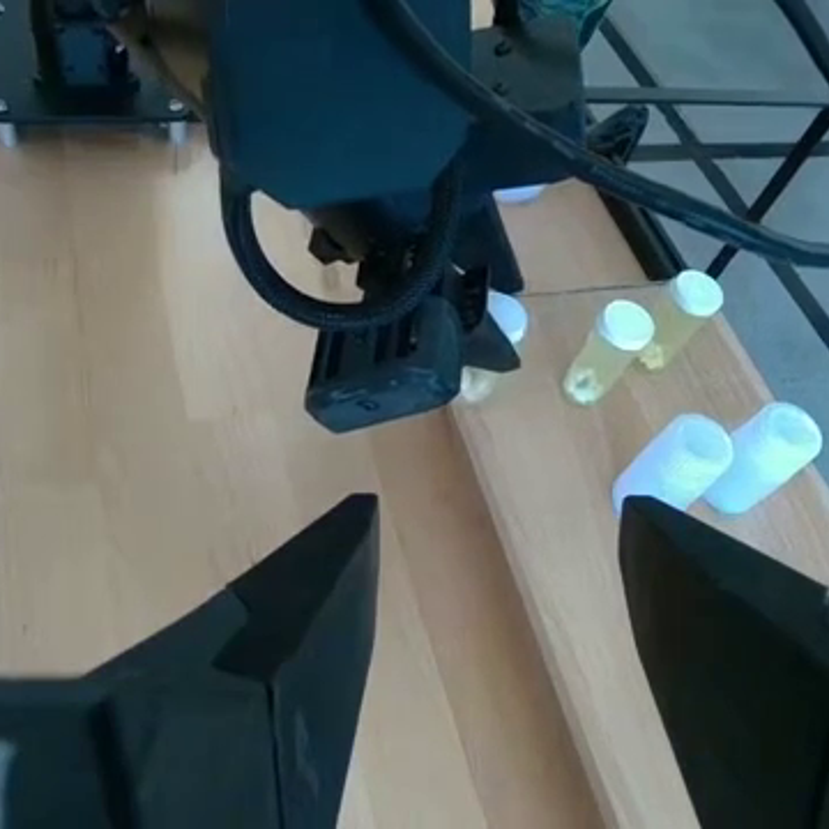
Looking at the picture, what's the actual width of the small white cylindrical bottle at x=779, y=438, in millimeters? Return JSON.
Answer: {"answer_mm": 33}
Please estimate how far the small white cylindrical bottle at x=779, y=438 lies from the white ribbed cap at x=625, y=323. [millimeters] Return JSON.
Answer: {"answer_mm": 89}
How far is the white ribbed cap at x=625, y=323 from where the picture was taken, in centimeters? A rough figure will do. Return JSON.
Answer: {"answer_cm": 37}
